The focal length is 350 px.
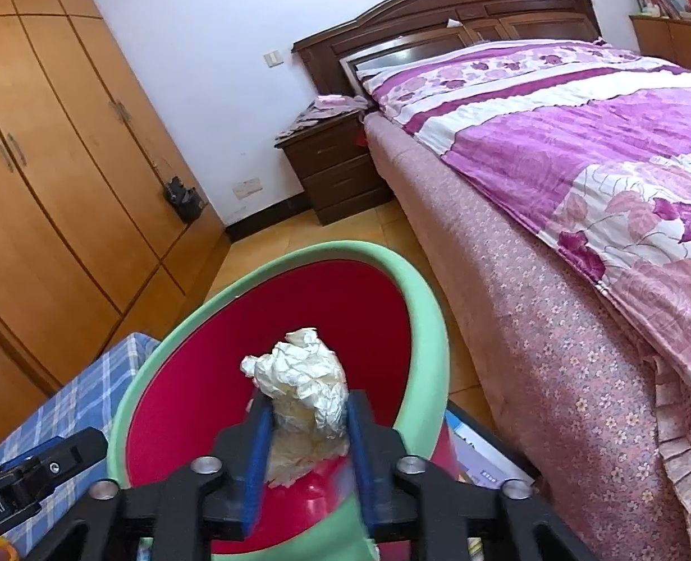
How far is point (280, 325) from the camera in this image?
0.311 metres

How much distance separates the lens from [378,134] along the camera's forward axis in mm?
1271

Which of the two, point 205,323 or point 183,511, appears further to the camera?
point 205,323

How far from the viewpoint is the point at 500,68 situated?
127.2cm

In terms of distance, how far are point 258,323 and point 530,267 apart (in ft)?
1.003

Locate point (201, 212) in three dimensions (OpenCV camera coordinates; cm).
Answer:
(-77.7, -38.2, 175.8)

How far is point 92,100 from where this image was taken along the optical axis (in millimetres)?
1153

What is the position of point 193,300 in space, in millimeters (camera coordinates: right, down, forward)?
(-742, 93, 1591)

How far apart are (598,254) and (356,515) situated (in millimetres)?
306

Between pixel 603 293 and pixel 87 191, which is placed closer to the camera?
pixel 603 293

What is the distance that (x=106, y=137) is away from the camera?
4.030 ft

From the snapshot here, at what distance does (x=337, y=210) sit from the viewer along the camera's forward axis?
1818mm

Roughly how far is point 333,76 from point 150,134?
106.8 centimetres

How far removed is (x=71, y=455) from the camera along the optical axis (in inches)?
4.21

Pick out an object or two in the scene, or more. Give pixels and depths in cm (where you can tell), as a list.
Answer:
- crumpled paper ball (302, 380): 10.3 cm
- wardrobe (12, 161)
- bin (424, 318): 16.4 cm

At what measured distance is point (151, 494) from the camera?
60 mm

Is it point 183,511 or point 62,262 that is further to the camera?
point 62,262

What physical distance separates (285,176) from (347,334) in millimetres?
1921
